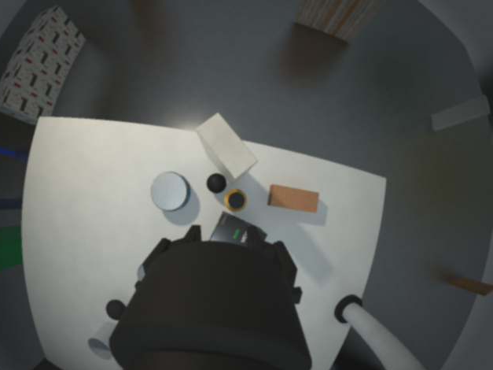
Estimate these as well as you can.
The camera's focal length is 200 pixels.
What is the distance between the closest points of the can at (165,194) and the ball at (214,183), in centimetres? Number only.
3.8

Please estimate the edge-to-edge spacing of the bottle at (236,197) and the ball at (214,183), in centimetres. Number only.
0.8

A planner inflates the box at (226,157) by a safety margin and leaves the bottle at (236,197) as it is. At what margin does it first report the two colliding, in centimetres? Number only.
0.9

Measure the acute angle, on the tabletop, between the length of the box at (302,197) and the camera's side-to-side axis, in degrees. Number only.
9

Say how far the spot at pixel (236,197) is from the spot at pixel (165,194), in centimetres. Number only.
15.4

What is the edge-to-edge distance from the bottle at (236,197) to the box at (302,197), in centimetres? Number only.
5.3

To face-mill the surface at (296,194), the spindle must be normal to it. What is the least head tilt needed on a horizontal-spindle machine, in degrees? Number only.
90

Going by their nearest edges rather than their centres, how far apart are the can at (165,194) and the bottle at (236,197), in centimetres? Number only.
7.5

